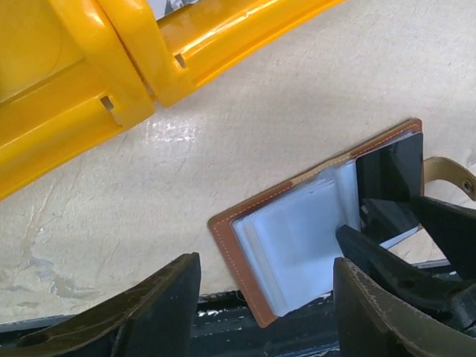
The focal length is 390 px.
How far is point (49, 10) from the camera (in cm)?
15.1
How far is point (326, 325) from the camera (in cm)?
33.2
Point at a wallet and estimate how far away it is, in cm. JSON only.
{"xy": [273, 232], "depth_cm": 24.6}
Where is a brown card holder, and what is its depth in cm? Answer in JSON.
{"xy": [440, 168], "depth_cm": 30.2}
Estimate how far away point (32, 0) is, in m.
0.15
